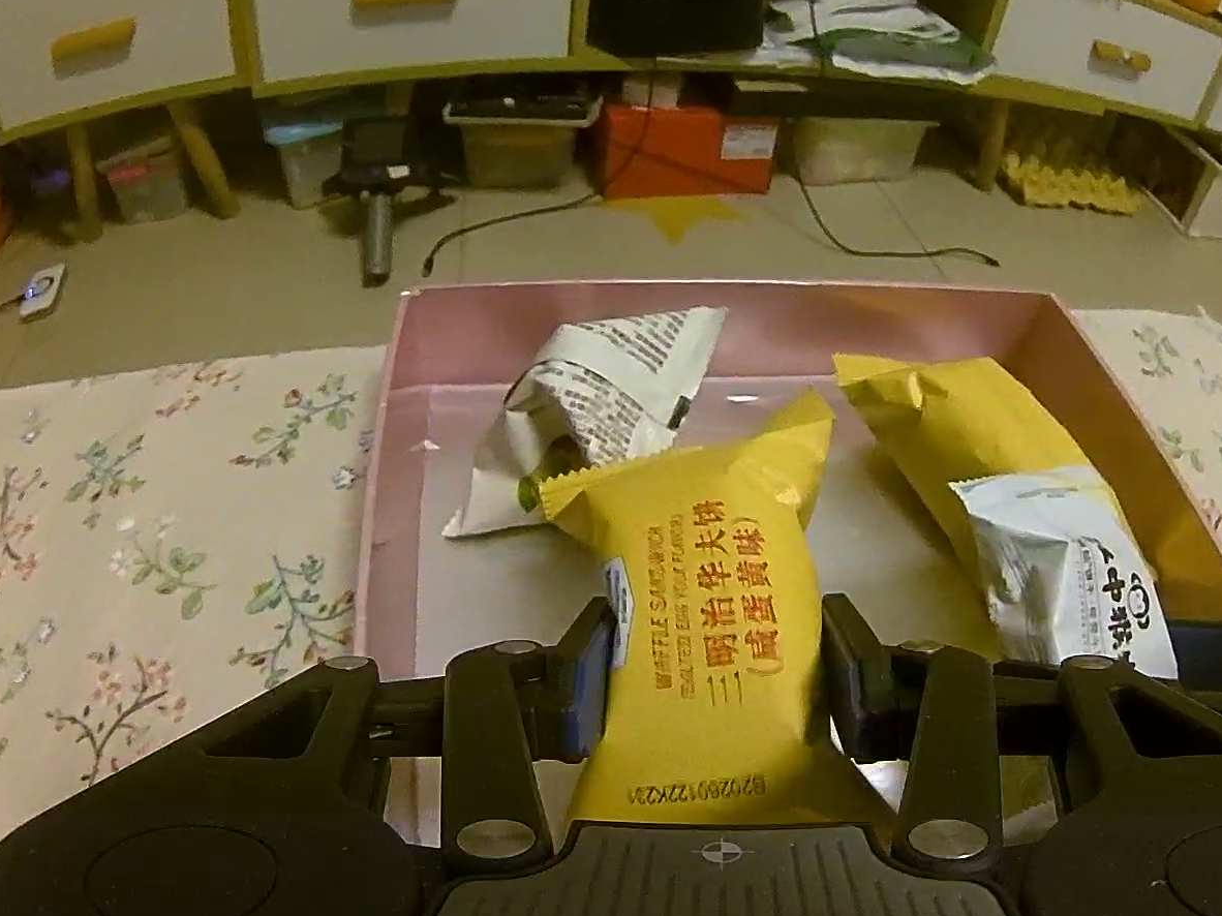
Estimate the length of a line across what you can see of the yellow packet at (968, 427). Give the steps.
True size ≈ 5.0 cm
Edges: (903, 473), (1026, 389)
Apparent size = √((1026 − 903)² + (473 − 389)²) = 149 px
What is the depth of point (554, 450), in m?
0.21
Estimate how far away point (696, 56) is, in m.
0.82
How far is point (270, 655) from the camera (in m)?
0.19
